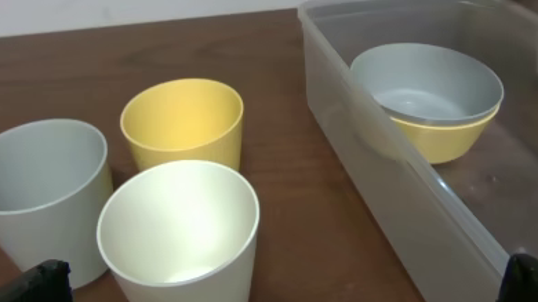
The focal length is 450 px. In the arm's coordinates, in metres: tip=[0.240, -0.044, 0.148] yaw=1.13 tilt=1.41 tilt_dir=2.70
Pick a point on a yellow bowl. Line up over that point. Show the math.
Yellow bowl: at (444, 135)
Where the gripper would land: below the picture
Offset right in the picture ≈ 0.122 m
Offset up in the picture ≈ 0.199 m
Picture right, in the arm's axes = (cos(yaw), sin(yaw)) = (cos(1.13), sin(1.13)) = (0.427, 0.904)
Picture up, in the arm's axes = (-sin(yaw), cos(yaw)) = (-0.904, 0.427)
Move = offset right × picture right + offset up × picture up = 0.122 × (0.427, 0.904) + 0.199 × (-0.904, 0.427) = (-0.128, 0.195) m
Goal = tip + move = (0.240, -0.044) + (-0.128, 0.195) = (0.112, 0.151) m
Length of the move = √((-0.128)² + 0.195²) = 0.233 m
Lined up to begin with (within 0.02 m)? 0.233 ≥ 0.02, so no
